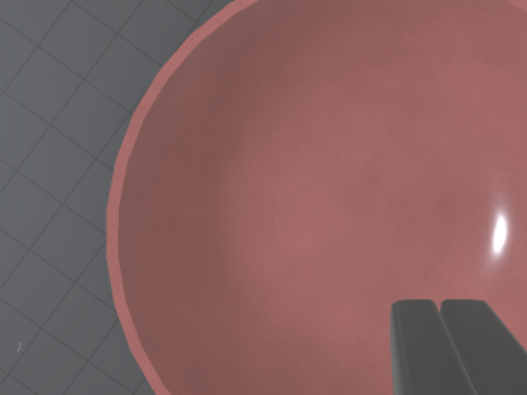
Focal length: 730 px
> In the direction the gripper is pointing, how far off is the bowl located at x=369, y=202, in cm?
Around 12.1 centimeters.
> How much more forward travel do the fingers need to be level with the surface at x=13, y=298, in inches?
Around 4.5 inches.
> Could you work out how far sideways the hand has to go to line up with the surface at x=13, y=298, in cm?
Left 11.1 centimeters.
